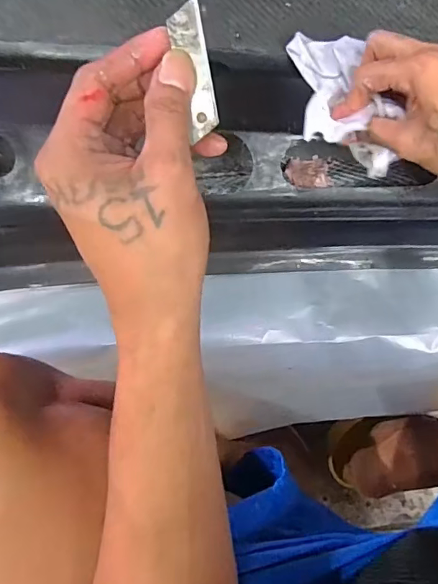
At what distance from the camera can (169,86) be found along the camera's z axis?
0.230m

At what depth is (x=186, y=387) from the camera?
24.3cm

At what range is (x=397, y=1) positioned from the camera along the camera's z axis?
40.9cm

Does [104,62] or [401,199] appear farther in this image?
[401,199]

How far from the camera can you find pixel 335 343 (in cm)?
42.1

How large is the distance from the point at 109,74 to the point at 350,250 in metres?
0.272

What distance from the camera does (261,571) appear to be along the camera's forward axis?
0.341 metres

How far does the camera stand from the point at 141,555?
9.59 inches

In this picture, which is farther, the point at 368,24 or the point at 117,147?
the point at 368,24

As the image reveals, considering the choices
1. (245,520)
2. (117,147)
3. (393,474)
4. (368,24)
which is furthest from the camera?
(393,474)

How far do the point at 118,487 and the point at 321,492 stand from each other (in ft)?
1.732

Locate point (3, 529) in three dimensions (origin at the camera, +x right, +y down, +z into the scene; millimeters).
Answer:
(-108, 118, 269)

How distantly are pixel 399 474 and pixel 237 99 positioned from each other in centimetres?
45.0

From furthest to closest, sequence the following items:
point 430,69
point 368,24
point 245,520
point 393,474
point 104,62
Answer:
point 393,474 → point 368,24 → point 245,520 → point 430,69 → point 104,62

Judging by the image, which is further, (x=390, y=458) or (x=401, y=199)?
(x=390, y=458)

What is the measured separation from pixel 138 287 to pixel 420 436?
0.468 meters

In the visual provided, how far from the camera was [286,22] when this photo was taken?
405 millimetres

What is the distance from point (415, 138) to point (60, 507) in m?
0.301

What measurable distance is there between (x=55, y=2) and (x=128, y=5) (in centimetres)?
5.8

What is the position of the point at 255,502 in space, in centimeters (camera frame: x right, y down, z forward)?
(2.9, 15.6, 38.0)

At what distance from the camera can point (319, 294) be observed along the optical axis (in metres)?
0.425

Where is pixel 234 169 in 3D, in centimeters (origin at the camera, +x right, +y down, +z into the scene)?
(1.4, -11.0, 42.3)

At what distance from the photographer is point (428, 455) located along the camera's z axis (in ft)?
1.824
